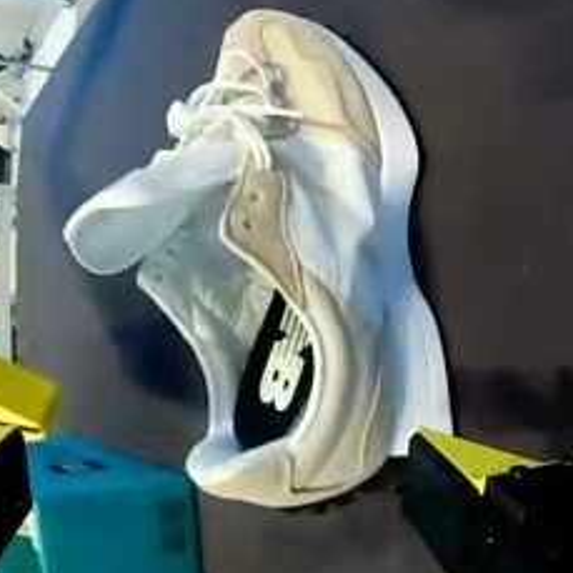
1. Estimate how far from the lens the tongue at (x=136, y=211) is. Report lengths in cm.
21.5 cm
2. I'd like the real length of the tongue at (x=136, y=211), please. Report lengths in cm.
8.7 cm
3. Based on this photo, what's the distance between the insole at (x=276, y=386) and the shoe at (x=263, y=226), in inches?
3.0 in
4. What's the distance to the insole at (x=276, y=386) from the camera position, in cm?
23.6 cm
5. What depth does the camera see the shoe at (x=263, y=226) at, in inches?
8.6 in
